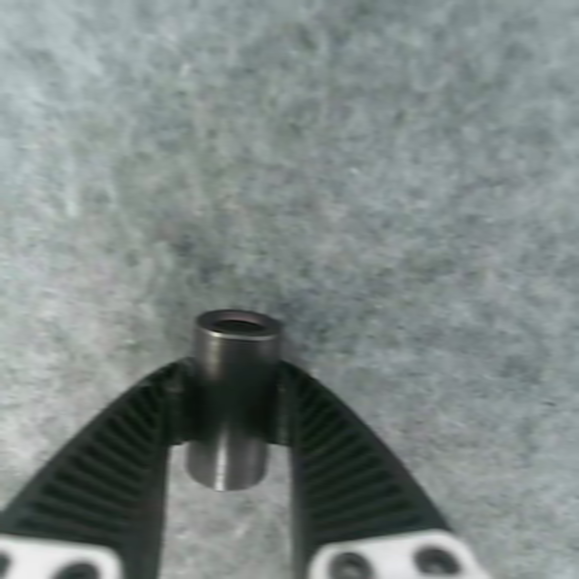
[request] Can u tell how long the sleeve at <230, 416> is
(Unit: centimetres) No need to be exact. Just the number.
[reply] 4
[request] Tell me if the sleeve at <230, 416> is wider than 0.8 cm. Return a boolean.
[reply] true
